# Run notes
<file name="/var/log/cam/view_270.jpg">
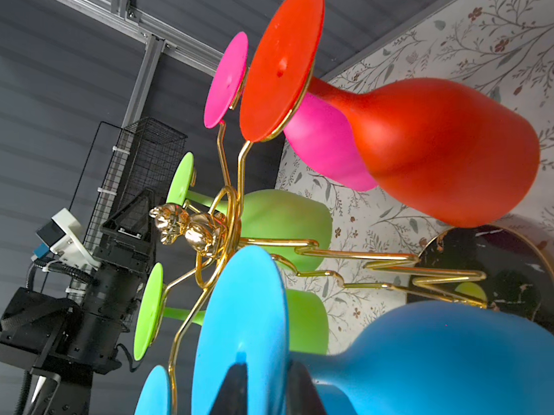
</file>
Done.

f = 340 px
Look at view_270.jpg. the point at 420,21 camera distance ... 54.2 cm
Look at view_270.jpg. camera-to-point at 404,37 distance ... 56.4 cm
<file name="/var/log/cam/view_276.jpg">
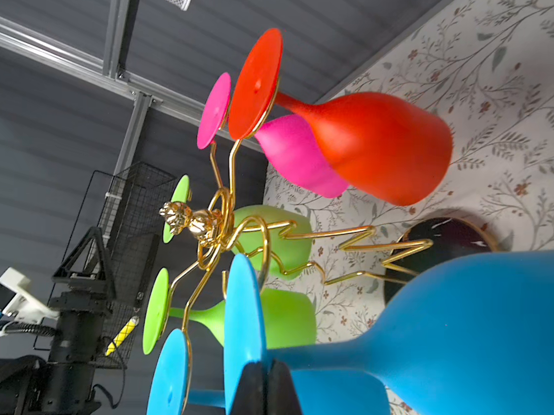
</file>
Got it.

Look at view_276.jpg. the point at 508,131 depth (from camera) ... 38.5 cm
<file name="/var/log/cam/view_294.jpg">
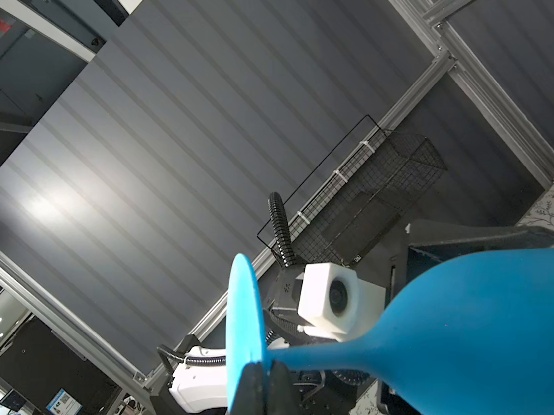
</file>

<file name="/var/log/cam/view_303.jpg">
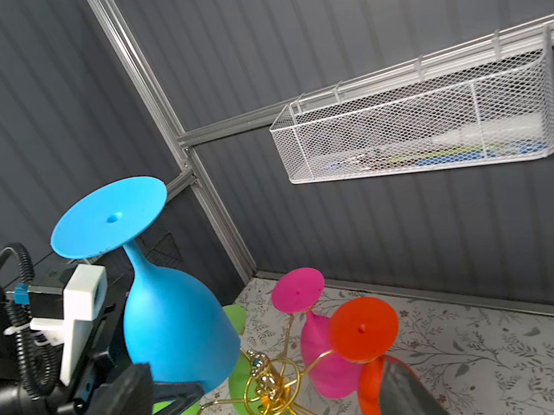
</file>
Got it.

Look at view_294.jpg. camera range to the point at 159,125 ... 72.2 cm
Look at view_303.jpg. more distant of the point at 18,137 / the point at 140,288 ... The point at 18,137
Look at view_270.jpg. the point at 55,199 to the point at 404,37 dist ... 73.0 cm
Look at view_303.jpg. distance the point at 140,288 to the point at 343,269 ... 72.6 cm
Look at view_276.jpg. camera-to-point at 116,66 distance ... 77.2 cm
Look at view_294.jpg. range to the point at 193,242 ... 77.0 cm
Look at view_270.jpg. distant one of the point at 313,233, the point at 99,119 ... The point at 99,119
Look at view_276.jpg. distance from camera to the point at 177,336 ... 23.6 cm
